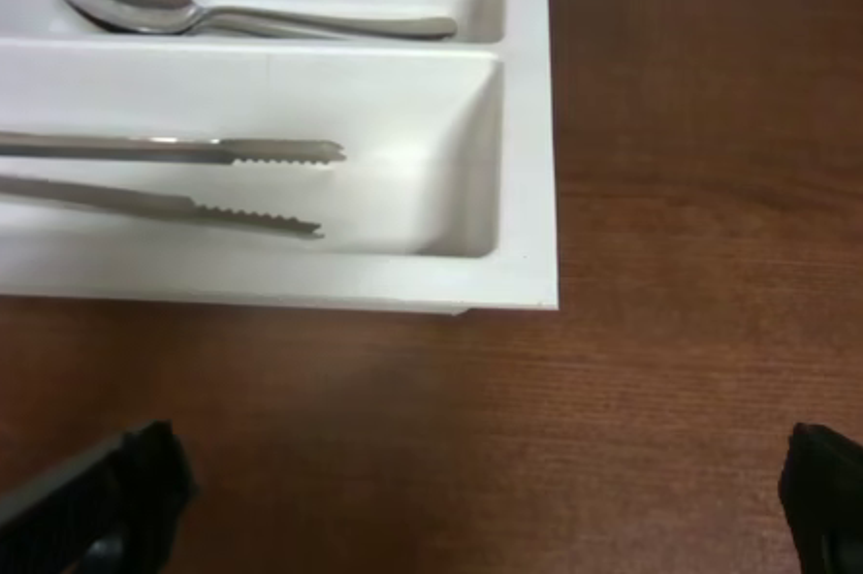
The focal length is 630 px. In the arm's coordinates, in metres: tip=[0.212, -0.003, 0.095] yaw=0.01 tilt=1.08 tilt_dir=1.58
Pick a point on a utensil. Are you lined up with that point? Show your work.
Utensil: at (37, 144)
Where the gripper would land if lowered vertically: (471, 569)
Error right in the picture ≈ -0.184 m
Error up in the picture ≈ 0.151 m
Picture right, in the arm's axes = (cos(yaw), sin(yaw)) = (cos(0.01), sin(0.01)) = (1.000, 0.010)
Picture up, in the arm's axes = (-sin(yaw), cos(yaw)) = (-0.010, 1.000)
Move = error right × picture right + error up × picture up = -0.184 × (1.000, 0.010) + 0.151 × (-0.010, 1.000) = (-0.186, 0.149) m
Goal = tip + move = (0.212, -0.003) + (-0.186, 0.149) = (0.026, 0.146) m
Distance to move = √((-0.186)² + 0.149²) = 0.238 m
Lined up (within 0.02 m)? 0.238 ≥ 0.02, so no
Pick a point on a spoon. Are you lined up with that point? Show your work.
Spoon: at (127, 0)
Where the gripper would land if lowered vertically: (471, 569)
Error right in the picture ≈ -0.169 m
Error up in the picture ≈ 0.232 m
Picture right, in the arm's axes = (cos(yaw), sin(yaw)) = (cos(0.01), sin(0.01)) = (1.000, 0.010)
Picture up, in the arm's axes = (-sin(yaw), cos(yaw)) = (-0.010, 1.000)
Move = error right × picture right + error up × picture up = -0.169 × (1.000, 0.010) + 0.232 × (-0.010, 1.000) = (-0.171, 0.230) m
Goal = tip + move = (0.212, -0.003) + (-0.171, 0.230) = (0.041, 0.227) m
Distance to move = √((-0.171)² + 0.230²) = 0.287 m
Lined up (within 0.02 m)? 0.287 ≥ 0.02, so no
